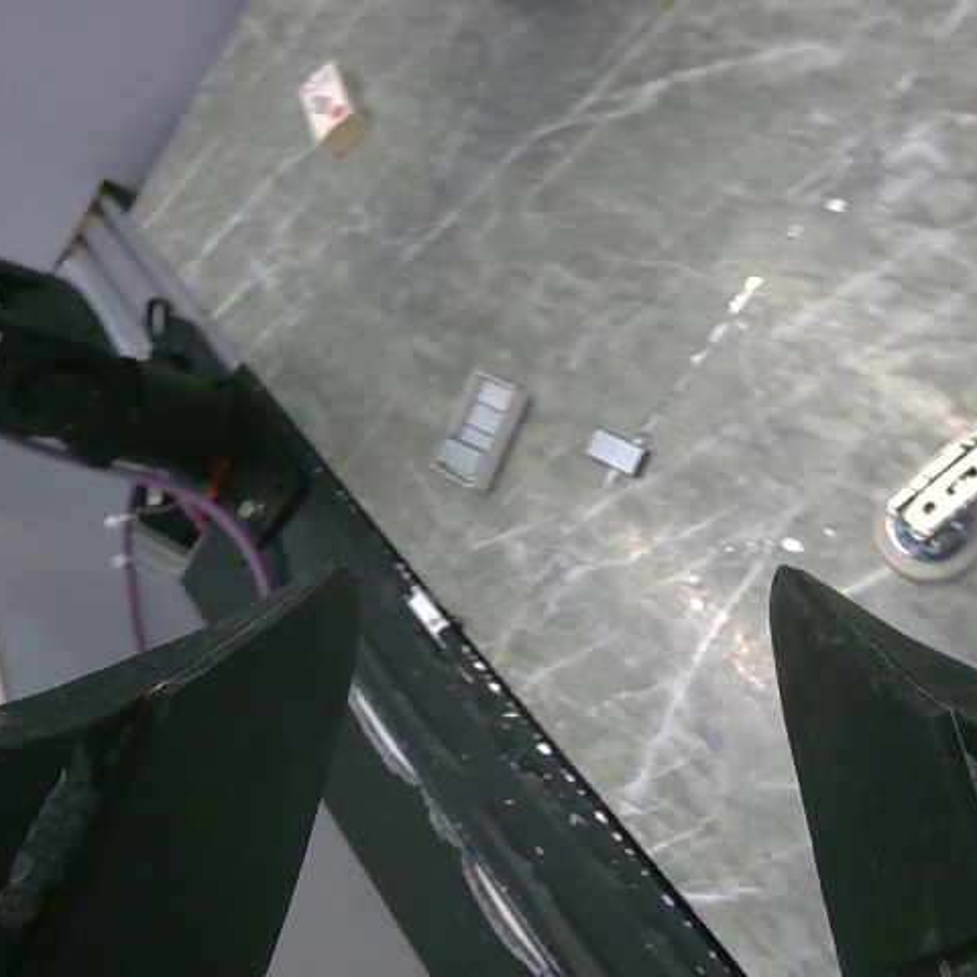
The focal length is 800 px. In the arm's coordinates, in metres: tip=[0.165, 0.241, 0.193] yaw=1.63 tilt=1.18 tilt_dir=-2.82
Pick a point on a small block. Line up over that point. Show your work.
Small block: pixel (609, 448)
Spot straight below the gripper: (836, 630)
Gap right in the picture ≈ -0.094 m
Gap up in the picture ≈ 0.083 m
Picture right, in the arm's axes = (cos(yaw), sin(yaw)) = (cos(1.63), sin(1.63)) = (-0.059, 0.998)
Picture up, in the arm's axes = (-sin(yaw), cos(yaw)) = (-0.998, -0.059)
Move = gap right · picture right + gap up · picture up = -0.094 · (-0.059, 0.998) + 0.083 · (-0.998, -0.059) = (-0.077, -0.099) m
Target = tip + move = (0.165, 0.241) + (-0.077, -0.099) = (0.088, 0.142) m
Length of the move = √((-0.077)² + (-0.099)²) = 0.125 m
Lined up to begin with (within 0.02 m)? 0.125 ≥ 0.02, so no
